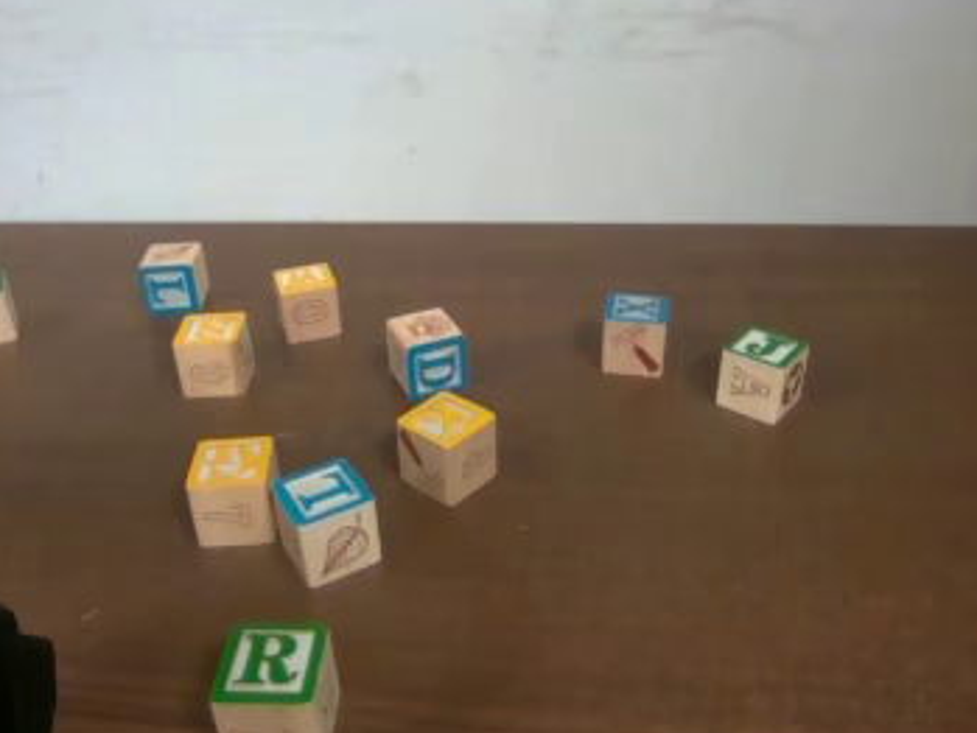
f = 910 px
**Question:** Going sideways from the right border of the picture to the green-bordered cube at (275, 692), would the path cross the yellow-faced cube at (443, 429)'s horizontal position?
1. yes
2. no
**Answer:** 1. yes

**Question:** After trading the spots of the yellow-faced cube at (443, 429) and the green-bordered cube at (275, 692), which way would the green-bordered cube at (275, 692) have moved in the picture, left or right?
1. right
2. left
**Answer:** 1. right

